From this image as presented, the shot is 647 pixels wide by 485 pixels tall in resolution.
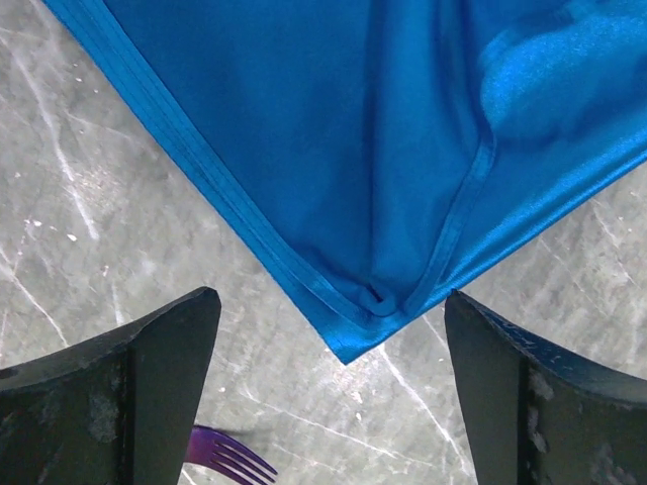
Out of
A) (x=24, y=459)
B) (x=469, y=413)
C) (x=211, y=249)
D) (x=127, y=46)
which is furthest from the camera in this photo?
(x=211, y=249)

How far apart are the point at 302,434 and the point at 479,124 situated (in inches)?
7.36

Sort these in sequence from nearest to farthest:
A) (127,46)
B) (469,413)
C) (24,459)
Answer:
(24,459) < (469,413) < (127,46)

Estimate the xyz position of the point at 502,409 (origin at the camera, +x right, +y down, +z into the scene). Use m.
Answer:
(0.039, 0.036, 0.091)

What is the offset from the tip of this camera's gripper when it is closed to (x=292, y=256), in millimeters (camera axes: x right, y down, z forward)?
(-16, -12, 56)

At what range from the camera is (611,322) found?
0.233 metres

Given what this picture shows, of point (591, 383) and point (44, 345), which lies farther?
point (44, 345)

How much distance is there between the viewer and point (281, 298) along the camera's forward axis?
0.221m

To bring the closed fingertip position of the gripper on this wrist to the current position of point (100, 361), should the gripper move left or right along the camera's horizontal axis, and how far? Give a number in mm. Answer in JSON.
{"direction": "left", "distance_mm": 45}

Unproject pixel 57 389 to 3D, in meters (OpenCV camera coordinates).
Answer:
(-0.041, 0.023, 0.070)

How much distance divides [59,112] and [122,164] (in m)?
0.033

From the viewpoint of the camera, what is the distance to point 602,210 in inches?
8.46

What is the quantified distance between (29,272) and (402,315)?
0.585ft

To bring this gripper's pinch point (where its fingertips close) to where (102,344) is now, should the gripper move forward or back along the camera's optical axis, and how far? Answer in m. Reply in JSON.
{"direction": "back", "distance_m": 0.053}

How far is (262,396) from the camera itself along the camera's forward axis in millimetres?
235

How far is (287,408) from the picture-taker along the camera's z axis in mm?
238

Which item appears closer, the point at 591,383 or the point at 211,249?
the point at 591,383

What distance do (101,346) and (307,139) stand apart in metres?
0.129

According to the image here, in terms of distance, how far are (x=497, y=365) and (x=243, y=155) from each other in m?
0.143

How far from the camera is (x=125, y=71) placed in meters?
0.183

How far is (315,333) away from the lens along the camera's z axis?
0.227 meters

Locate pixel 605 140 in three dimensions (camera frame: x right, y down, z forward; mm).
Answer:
(129, -47, 192)

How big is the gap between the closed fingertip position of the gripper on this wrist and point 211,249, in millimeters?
85

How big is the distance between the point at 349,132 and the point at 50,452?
161 millimetres

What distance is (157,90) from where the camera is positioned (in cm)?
18.3

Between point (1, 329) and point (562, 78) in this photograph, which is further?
point (1, 329)

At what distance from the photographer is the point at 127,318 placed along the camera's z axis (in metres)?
0.220
